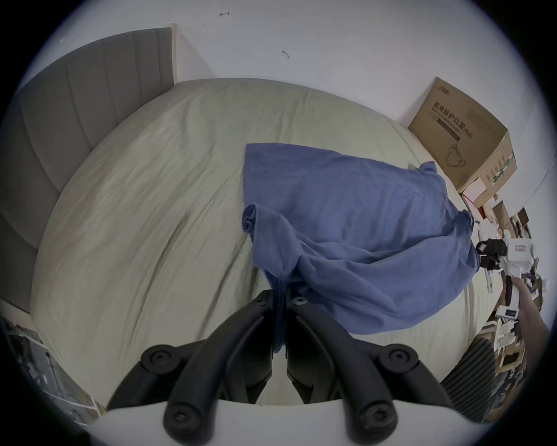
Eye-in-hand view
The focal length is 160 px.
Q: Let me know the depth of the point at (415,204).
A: 281 millimeters.
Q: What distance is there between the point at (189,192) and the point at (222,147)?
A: 113 millimeters.
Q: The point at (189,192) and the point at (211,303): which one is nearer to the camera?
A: The point at (211,303).
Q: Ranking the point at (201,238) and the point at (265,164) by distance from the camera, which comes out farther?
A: The point at (265,164).
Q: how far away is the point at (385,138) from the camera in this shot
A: 475 millimeters.
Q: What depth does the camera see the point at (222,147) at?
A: 268 millimeters.
